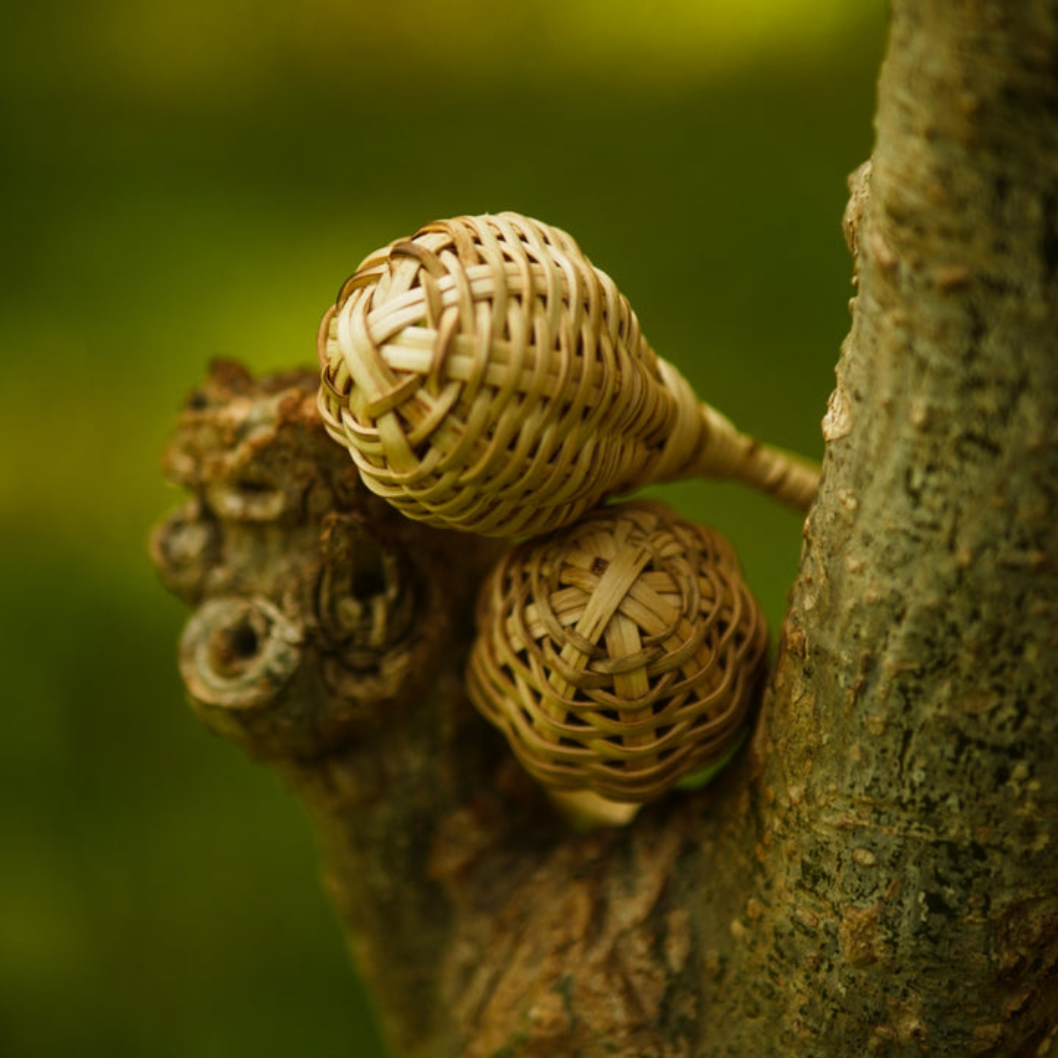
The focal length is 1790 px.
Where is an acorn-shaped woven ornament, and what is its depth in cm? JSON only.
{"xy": [513, 385], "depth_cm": 30.3}
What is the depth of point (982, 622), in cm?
29.4
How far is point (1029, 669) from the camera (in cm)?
29.6
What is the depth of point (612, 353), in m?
0.32
